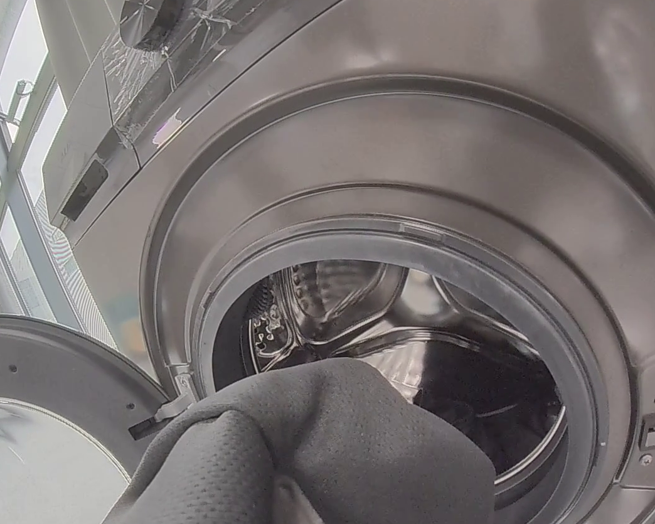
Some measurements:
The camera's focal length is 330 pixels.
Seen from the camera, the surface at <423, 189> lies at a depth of 0.158 meters.
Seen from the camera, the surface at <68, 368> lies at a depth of 0.235 meters.
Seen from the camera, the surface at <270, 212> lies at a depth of 0.200 meters.
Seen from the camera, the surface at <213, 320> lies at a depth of 0.242 meters.
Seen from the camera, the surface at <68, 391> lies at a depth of 0.232 meters.
